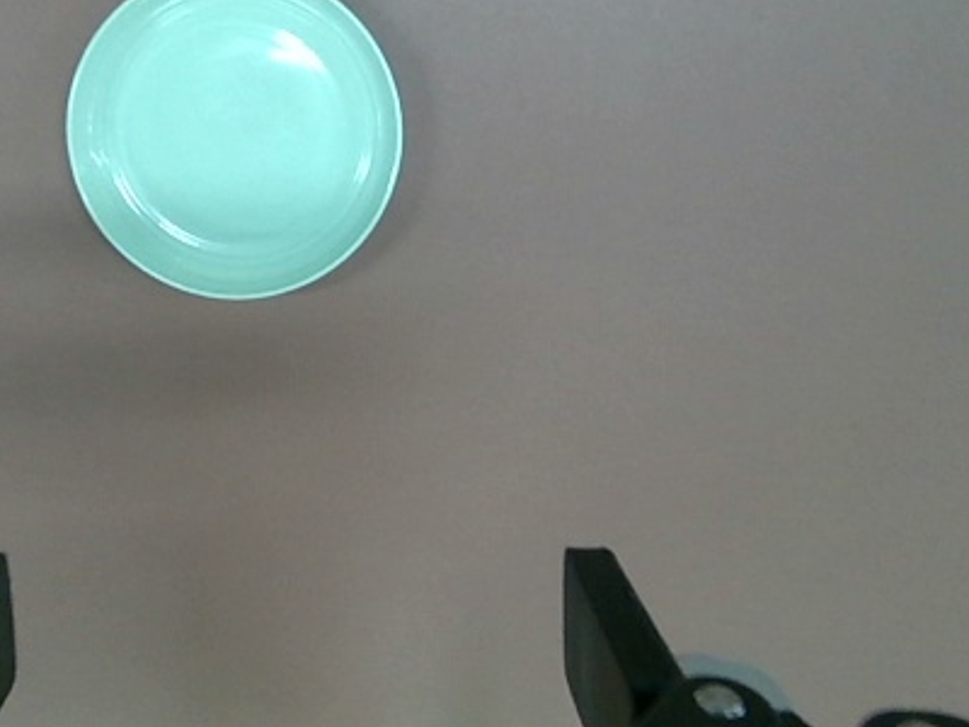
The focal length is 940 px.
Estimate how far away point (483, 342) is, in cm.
59.6
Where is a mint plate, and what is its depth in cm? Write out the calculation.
Position in the image: (236, 134)
Endpoints: (66, 132), (403, 132)
Apparent span = 403 - 66 = 337 px
True span ~ 19.9 cm
Depth = focal length * true span / apparent span = 940 * 19.9 / 337 = 55.5 cm
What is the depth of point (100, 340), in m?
0.603
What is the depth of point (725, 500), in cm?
60.9
